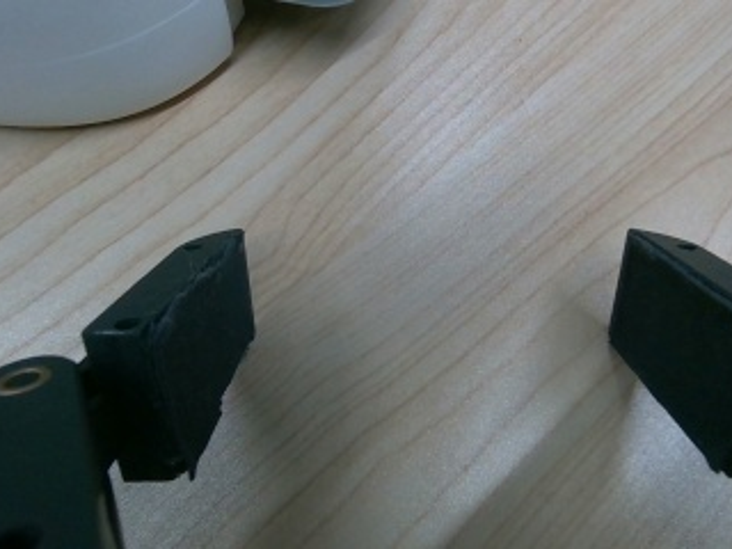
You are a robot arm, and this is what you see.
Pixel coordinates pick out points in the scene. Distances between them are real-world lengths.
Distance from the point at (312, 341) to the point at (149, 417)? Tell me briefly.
About 4.1 centimeters, straight-line.

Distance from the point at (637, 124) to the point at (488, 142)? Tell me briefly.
About 4.0 centimeters, straight-line.

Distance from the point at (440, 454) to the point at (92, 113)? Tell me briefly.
About 11.2 centimeters, straight-line.

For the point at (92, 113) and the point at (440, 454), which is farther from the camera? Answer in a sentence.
I'd go with the point at (92, 113).

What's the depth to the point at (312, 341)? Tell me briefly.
10.4 centimeters.

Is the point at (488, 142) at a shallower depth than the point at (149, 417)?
no

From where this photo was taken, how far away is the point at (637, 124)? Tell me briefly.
Around 12.3 centimeters.

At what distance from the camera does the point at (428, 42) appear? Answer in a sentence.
Its depth is about 13.7 centimeters.

